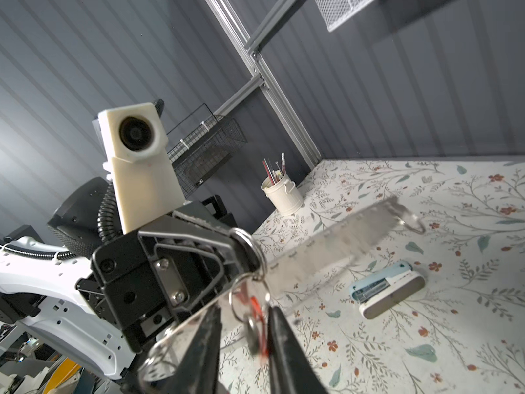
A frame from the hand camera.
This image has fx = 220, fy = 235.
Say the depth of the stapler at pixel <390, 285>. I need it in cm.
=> The camera is 34.4 centimetres from the stapler at pixel <390, 285>.
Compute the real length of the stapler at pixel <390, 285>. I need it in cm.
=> 9.4 centimetres or so.
